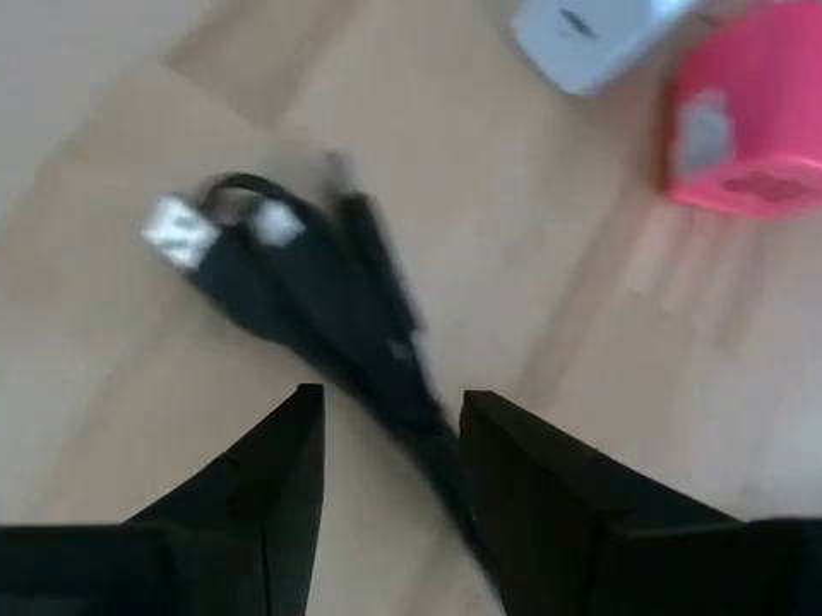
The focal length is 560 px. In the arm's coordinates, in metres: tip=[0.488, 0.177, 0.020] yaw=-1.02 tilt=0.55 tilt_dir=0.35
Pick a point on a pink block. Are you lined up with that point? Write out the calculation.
Pink block: pixel (774, 137)
Where the gripper would land: (388, 406)
Gap right in the image: about 0.081 m
Gap up in the image: about 0.057 m
Image right, in the arm's axes = (cos(yaw), sin(yaw)) = (cos(-1.02), sin(-1.02)) = (0.523, -0.852)
Image up, in the arm's axes = (-sin(yaw), cos(yaw)) = (0.852, 0.523)
Move = gap right * image right + gap up * image up = 0.081 * (0.523, -0.852) + 0.057 * (0.852, 0.523) = (0.091, -0.039) m
Target = tip + move = (0.488, 0.177) + (0.091, -0.039) = (0.579, 0.138) m
Length of the move = sqrt(0.091^2 + (-0.039)^2) = 0.099 m
Lined up (within 0.02 m)? 0.099 >= 0.02, so no
